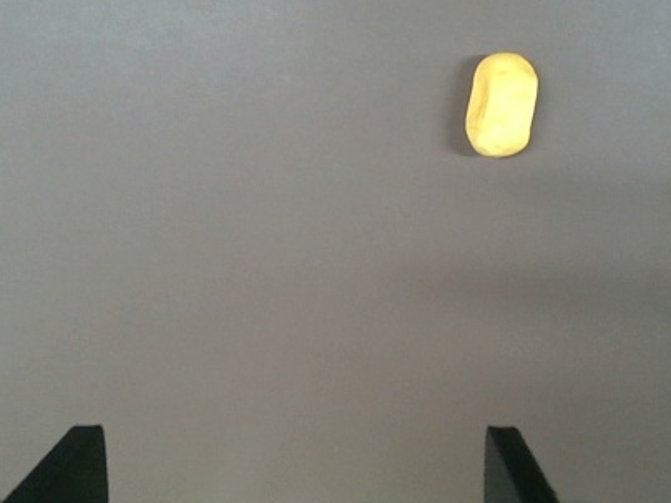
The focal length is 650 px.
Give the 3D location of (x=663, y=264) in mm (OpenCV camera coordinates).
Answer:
(319, 13, 623)

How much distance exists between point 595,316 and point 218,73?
0.438m

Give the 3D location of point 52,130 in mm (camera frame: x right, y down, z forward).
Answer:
(-281, -120, 632)

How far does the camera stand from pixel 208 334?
67.4 centimetres

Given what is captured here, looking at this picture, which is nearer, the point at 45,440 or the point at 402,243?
the point at 402,243

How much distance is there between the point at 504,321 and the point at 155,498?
0.431 m

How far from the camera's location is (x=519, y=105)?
0.545 meters

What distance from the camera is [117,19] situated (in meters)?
0.601

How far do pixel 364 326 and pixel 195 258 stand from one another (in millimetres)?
185

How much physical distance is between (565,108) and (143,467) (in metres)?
0.579

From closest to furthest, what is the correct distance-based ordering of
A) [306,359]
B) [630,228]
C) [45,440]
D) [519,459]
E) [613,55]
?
[519,459] < [613,55] < [630,228] < [306,359] < [45,440]

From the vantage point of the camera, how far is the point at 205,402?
693 mm

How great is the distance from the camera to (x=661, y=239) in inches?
24.29

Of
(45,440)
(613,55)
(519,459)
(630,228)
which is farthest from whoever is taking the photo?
(45,440)

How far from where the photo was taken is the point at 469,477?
0.693m

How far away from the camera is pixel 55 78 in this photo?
61.9 centimetres

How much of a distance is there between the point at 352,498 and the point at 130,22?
0.542 meters

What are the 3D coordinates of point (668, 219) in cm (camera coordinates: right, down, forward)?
(31.9, -3.0, 61.1)

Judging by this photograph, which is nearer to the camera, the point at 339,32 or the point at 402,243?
the point at 339,32

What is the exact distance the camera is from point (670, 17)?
567 mm

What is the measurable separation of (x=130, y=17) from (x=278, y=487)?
50.9cm

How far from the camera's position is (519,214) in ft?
2.037
